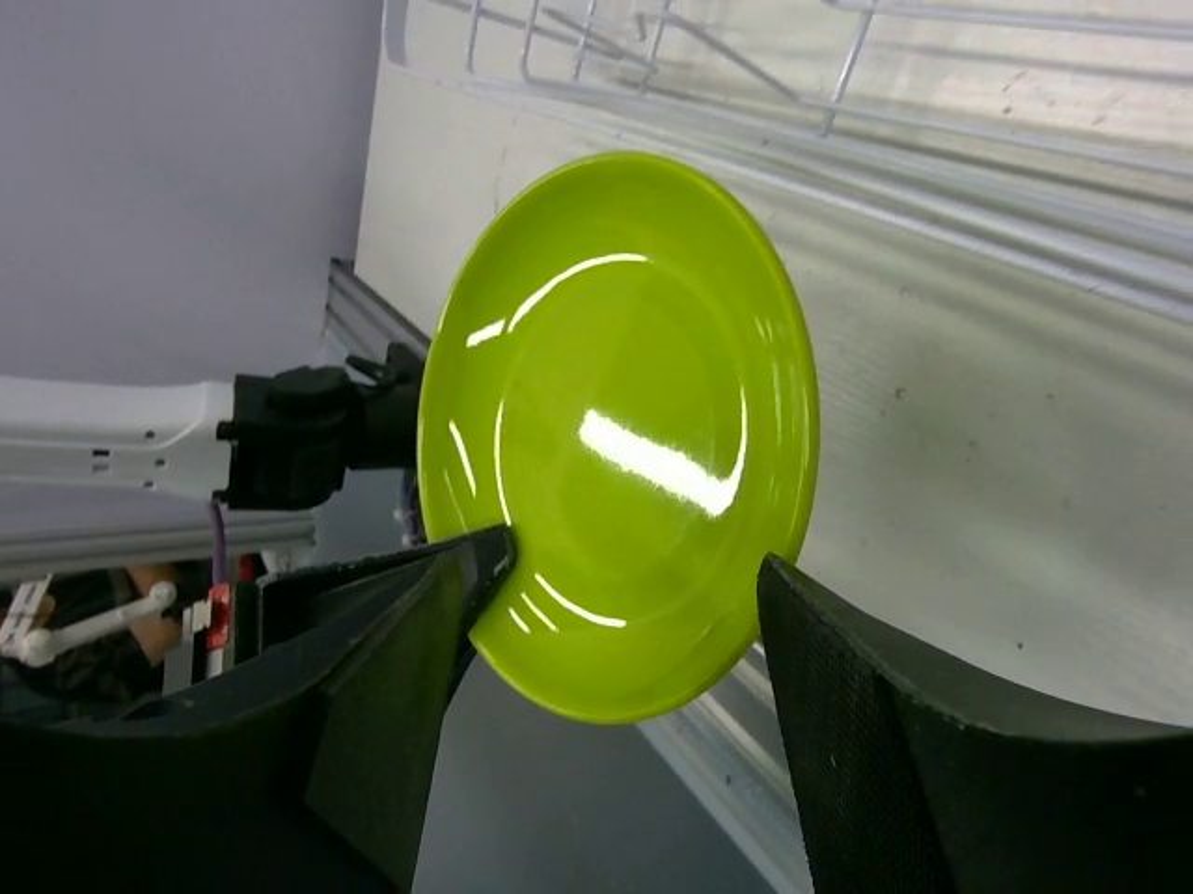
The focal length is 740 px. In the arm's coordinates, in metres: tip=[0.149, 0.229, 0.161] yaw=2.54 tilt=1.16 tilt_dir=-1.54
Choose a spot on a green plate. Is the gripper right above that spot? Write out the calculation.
Green plate: at (619, 408)
Where the gripper would land: (732, 531)
Gap right in the image ≈ -0.042 m
Gap up in the image ≈ 0.029 m
Image right, in the arm's axes = (cos(yaw), sin(yaw)) = (cos(2.54), sin(2.54)) = (-0.824, 0.566)
Image up, in the arm's axes = (-sin(yaw), cos(yaw)) = (-0.566, -0.824)
Move = gap right × image right + gap up × image up = -0.042 × (-0.824, 0.566) + 0.029 × (-0.566, -0.824) = (0.018, -0.048) m
New position = tip + move = (0.149, 0.229) + (0.018, -0.048) = (0.167, 0.181) m
Distance to move = √(0.018² + (-0.048)²) = 0.051 m
Lined up (within 0.02 m)? 0.051 ≥ 0.02, so no
